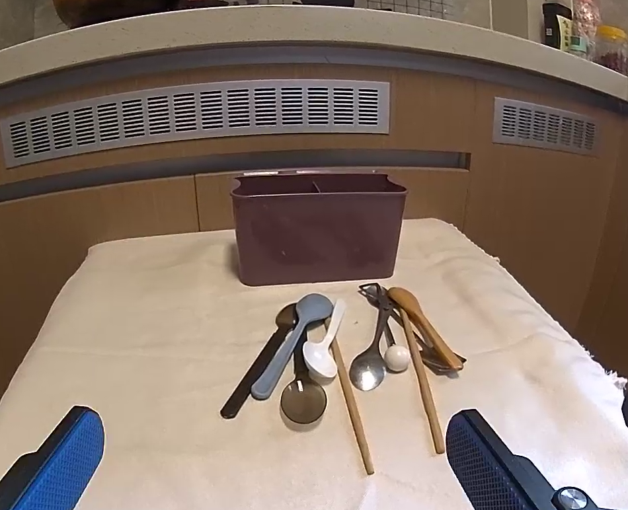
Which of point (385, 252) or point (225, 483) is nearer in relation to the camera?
point (225, 483)

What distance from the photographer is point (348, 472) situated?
23.0cm

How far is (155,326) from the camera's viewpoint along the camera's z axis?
362 mm

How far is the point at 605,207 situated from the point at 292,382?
806 mm

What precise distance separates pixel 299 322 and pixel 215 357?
81 mm

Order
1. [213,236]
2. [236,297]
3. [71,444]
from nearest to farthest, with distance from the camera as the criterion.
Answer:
1. [71,444]
2. [236,297]
3. [213,236]

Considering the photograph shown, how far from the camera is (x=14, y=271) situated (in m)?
0.537

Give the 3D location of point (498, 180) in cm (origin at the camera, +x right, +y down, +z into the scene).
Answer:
(31.8, -13.2, 64.4)

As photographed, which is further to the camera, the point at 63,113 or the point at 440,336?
the point at 63,113

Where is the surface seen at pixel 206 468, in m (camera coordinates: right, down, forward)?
(-0.065, 0.133, 0.224)

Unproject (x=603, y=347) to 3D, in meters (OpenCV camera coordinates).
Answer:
(0.680, 0.194, 0.755)

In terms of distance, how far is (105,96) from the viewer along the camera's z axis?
1.564 ft

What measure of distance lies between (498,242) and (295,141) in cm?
40.6

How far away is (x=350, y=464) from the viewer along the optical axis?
0.777 feet

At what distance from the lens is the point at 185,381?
0.976 ft

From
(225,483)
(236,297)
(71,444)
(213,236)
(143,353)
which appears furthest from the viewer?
(213,236)

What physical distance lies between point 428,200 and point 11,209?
65.0cm

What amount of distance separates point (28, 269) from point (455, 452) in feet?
2.189

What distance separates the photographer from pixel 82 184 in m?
0.519

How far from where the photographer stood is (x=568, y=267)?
76.7 cm

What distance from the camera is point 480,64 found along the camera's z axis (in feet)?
1.830

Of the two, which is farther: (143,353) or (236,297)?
(236,297)

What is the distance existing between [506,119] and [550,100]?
113mm
